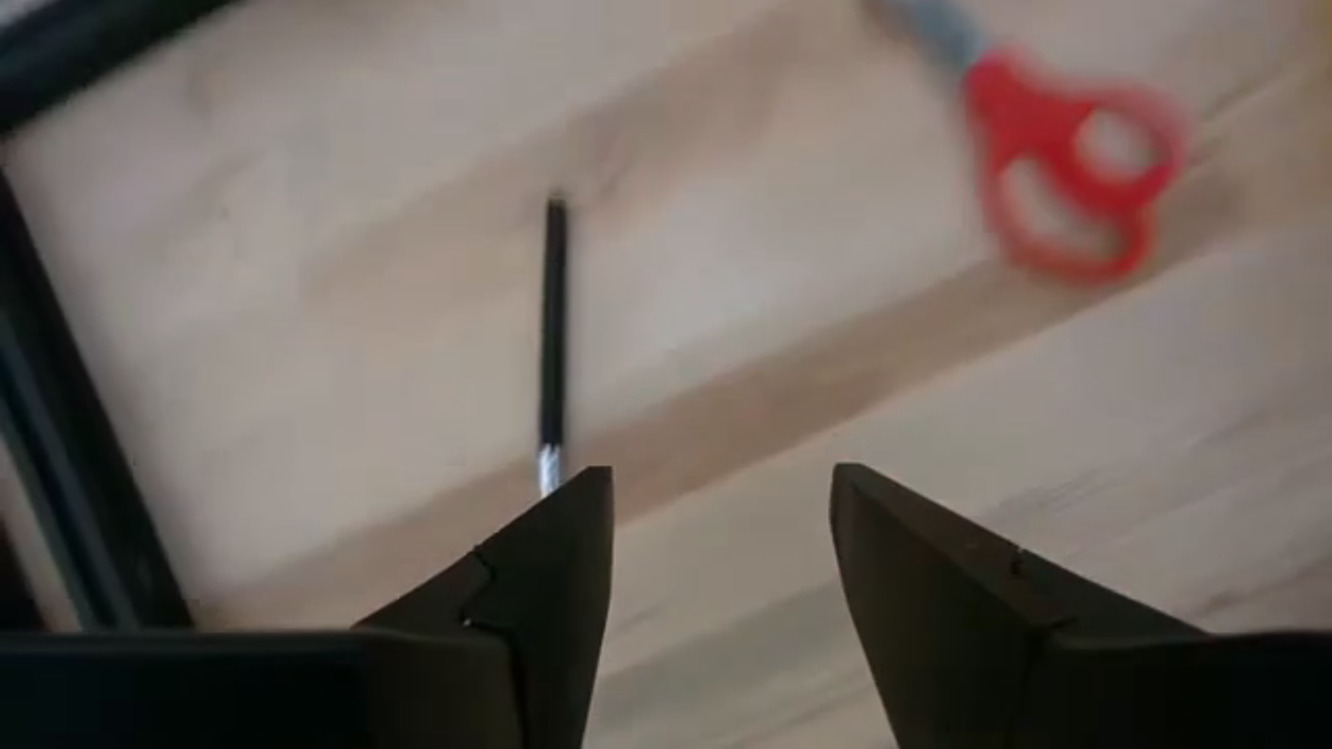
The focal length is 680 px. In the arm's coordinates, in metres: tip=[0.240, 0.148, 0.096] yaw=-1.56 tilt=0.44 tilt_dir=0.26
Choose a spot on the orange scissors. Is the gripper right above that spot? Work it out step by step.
Orange scissors: at (1029, 115)
Where the gripper would land: (741, 467)
Offset right in the picture: about 0.089 m
Offset up in the picture: about 0.108 m
Picture right, in the arm's axes = (cos(yaw), sin(yaw)) = (cos(-1.56), sin(-1.56)) = (0.011, -1.000)
Picture up, in the arm's axes = (-sin(yaw), cos(yaw)) = (1.000, 0.011)
Move = offset right * picture right + offset up * picture up = 0.089 * (0.011, -1.000) + 0.108 * (1.000, 0.011) = (0.109, -0.088) m
New position = tip + move = (0.240, 0.148) + (0.109, -0.088) = (0.349, 0.060) m
Distance to move = sqrt(0.109^2 + (-0.088)^2) = 0.140 m
Lined up (within 0.02 m)? 0.140 >= 0.02, so no
